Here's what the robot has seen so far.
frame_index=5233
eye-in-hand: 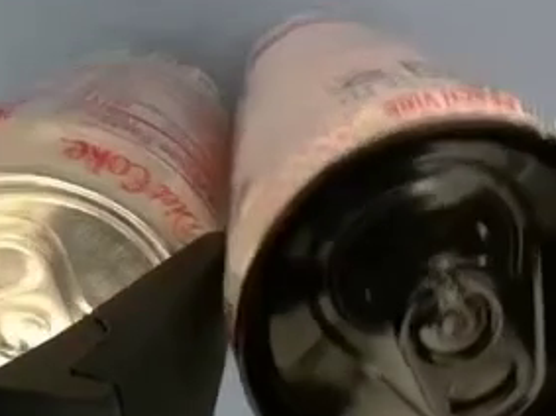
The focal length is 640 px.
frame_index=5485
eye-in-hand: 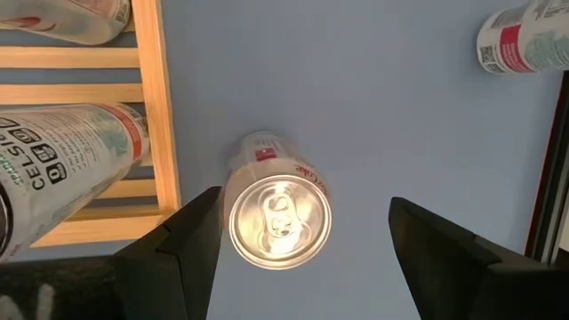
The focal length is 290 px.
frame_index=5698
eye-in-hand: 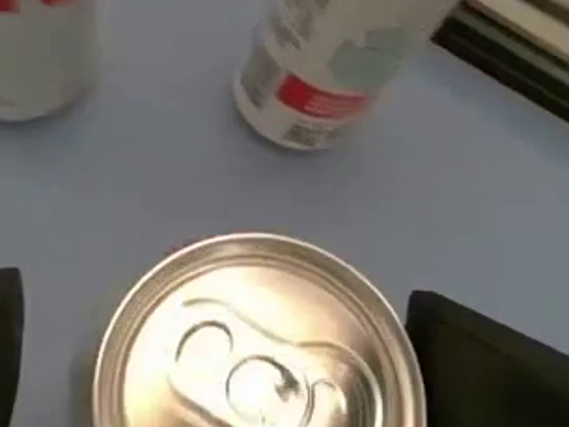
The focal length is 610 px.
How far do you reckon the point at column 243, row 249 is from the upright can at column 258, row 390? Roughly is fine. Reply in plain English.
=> ~2 cm
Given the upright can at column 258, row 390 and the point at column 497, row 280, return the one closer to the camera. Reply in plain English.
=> The nearer one is the upright can at column 258, row 390.
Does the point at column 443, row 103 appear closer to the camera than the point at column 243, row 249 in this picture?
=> No.
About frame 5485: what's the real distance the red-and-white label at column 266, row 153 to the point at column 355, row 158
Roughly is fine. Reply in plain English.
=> About 13 cm, straight-line.
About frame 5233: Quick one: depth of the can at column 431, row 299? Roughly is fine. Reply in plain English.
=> I'd estimate 8 cm.
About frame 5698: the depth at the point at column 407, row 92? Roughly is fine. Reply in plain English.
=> 30 cm from the camera.
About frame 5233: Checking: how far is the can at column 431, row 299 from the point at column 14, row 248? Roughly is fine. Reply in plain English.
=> I get 6 cm.
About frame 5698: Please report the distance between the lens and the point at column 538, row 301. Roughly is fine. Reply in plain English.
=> Close to 28 cm.
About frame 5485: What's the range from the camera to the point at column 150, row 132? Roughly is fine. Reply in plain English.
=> It's 23 cm away.
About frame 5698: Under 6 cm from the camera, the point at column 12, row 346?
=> No.
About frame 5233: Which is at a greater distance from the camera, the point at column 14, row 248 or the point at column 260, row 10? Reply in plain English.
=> It would be the point at column 260, row 10.
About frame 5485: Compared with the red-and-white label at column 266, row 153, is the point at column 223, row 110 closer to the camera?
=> No.
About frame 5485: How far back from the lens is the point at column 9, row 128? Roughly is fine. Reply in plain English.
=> Maybe 12 cm.
